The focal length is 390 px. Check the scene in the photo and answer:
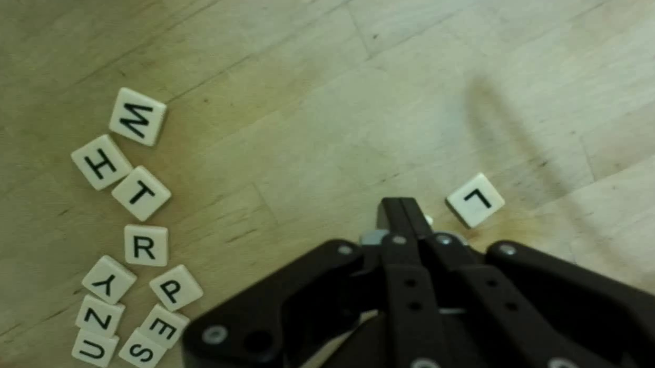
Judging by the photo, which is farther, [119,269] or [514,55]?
[119,269]

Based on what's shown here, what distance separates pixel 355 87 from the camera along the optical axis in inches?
6.28

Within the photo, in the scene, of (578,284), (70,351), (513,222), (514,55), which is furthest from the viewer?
(70,351)

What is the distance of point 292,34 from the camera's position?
0.503 ft

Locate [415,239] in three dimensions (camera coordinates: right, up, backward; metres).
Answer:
(0.030, -0.019, -0.133)

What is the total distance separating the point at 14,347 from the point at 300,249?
157 millimetres

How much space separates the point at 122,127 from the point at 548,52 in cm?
17.6

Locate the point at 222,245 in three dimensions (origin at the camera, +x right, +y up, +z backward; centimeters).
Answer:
(-4.9, -2.9, -18.0)

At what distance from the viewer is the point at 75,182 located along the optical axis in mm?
171

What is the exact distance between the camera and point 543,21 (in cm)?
15.2

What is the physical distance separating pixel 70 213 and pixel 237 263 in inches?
3.09

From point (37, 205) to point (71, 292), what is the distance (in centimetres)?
4.6

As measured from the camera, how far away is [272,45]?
0.15 m

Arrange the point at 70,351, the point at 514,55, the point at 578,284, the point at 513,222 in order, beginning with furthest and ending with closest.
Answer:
the point at 70,351 → the point at 513,222 → the point at 514,55 → the point at 578,284

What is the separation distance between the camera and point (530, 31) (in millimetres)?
153

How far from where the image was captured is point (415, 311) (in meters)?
0.09

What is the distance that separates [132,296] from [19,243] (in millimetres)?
56

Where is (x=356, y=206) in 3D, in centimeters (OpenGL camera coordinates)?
(1.3, -1.0, -17.5)

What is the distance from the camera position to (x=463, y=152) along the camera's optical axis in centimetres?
16.8

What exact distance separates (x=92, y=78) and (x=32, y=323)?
129 millimetres

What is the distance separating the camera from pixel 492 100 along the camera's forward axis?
0.16m

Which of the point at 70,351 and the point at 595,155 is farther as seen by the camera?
the point at 70,351

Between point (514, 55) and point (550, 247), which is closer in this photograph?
point (514, 55)
